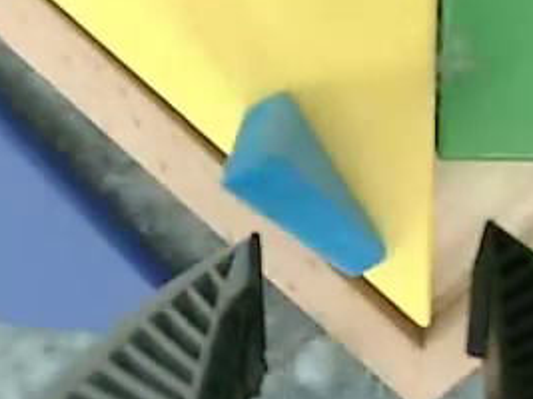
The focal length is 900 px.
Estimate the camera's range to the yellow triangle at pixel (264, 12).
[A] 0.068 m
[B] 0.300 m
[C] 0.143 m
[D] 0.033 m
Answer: C
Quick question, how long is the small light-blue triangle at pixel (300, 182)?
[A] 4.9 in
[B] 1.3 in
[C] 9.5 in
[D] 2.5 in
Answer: B
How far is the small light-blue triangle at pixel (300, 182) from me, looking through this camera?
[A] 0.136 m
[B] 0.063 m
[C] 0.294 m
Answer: A
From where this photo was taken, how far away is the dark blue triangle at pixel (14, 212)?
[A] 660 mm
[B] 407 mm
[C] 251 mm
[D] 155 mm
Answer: D
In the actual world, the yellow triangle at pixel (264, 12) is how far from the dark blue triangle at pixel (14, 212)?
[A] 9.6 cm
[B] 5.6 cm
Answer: B
